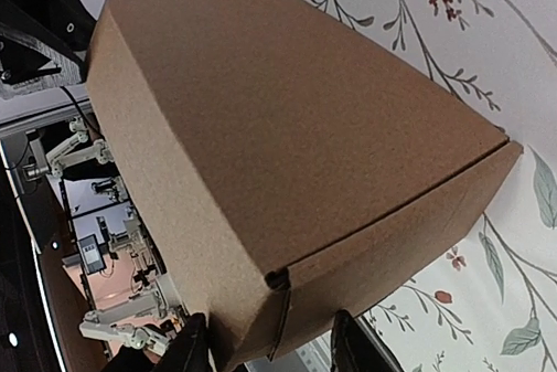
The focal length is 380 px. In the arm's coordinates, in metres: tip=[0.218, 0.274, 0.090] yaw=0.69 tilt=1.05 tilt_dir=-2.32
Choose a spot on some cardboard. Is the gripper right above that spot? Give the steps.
Cardboard: at (299, 169)
Going straight down, the gripper lands at: (269, 328)
Gap right in the image ~ -0.012 m (as if seen from straight overhead; perspective puts the point's pixel right of the landing spot)
Gap up in the image ~ 0.041 m
Image right, in the arm's axes = (cos(yaw), sin(yaw)) = (cos(0.69), sin(0.69)) = (0.771, 0.637)
Image up, in the arm's axes = (-sin(yaw), cos(yaw)) = (-0.637, 0.771)
Move = gap right * image right + gap up * image up = -0.012 * (0.771, 0.637) + 0.041 * (-0.637, 0.771) = (-0.035, 0.024) m
Goal = tip + move = (0.218, 0.274) + (-0.035, 0.024) = (0.183, 0.298) m
Distance to move = sqrt((-0.035)**2 + 0.024**2) = 0.042 m
Lined up (within 0.02 m)? 0.042 >= 0.02, so no
